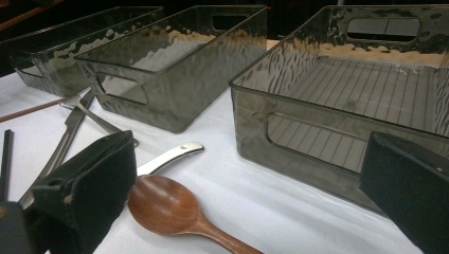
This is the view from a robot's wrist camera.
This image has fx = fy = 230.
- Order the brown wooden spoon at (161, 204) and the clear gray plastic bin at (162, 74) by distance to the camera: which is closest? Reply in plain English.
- The nearer one is the brown wooden spoon.
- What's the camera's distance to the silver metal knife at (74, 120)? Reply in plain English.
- Somewhere near 30.2 centimetres.
